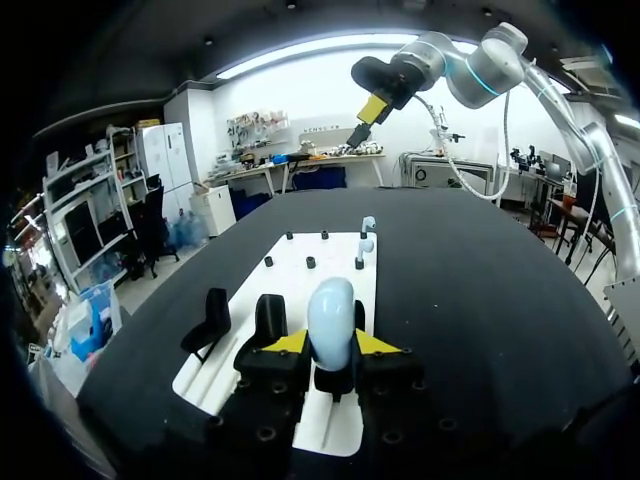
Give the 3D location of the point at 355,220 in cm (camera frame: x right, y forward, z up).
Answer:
(4.1, 41.4, 6.2)

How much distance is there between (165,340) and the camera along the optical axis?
17.0 cm

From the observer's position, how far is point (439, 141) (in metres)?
2.161

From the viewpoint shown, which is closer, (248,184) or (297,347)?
(297,347)

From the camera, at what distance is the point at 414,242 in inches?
12.31

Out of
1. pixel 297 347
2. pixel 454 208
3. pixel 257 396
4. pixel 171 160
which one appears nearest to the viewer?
pixel 257 396

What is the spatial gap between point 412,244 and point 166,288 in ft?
1.329

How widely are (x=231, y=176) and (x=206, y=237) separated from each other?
36.62 inches

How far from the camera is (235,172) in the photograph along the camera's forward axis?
2723mm

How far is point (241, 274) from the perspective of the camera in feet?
0.918

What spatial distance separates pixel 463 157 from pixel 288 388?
324.6 centimetres

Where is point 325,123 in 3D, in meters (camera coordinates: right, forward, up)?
(-0.134, 2.621, 1.835)

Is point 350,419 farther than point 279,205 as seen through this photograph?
No

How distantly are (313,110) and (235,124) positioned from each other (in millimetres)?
1394

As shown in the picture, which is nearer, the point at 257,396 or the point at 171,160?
the point at 257,396

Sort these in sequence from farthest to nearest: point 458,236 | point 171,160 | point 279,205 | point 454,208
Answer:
point 171,160, point 279,205, point 454,208, point 458,236

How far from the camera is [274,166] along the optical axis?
8.272 ft

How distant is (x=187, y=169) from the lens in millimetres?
2598

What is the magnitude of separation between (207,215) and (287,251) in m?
2.571

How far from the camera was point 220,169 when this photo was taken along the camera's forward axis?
9.560 feet

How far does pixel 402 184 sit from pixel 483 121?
1680 millimetres

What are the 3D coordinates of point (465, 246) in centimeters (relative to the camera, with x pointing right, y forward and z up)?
(20.5, 28.6, 0.8)

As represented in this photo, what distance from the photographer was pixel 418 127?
2.354 meters
